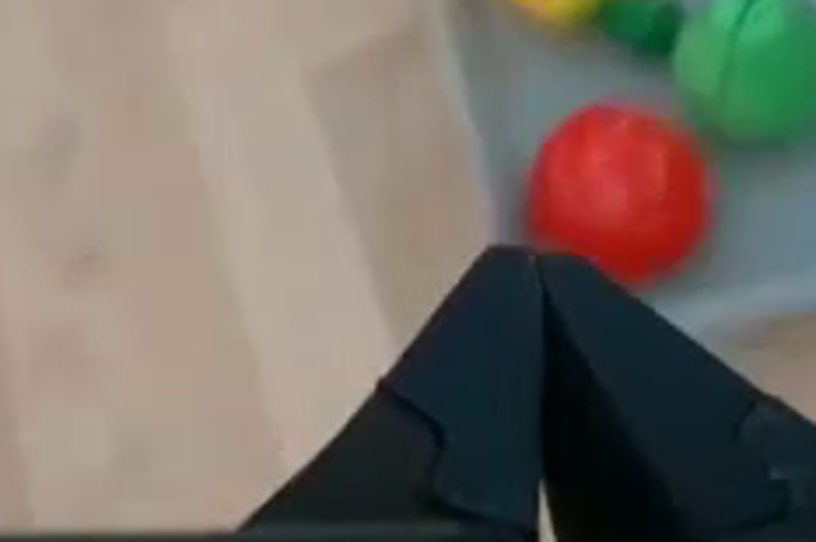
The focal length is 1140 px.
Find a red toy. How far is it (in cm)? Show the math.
Position in the image: (621, 183)
Opposite edges: (541, 154), (704, 226)
Size in pixels = √((704 - 541)² + (226 - 154)²) = 178 px
Physical size ≈ 5.2 cm
Depth = focal length × physical size / size in pixels = 1140 × 5.2 / 178 = 33.3 cm
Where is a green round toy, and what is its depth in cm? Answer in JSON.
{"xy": [754, 54], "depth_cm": 31.5}
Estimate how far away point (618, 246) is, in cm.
32.5
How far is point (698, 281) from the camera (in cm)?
34.9
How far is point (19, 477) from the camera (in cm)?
39.2
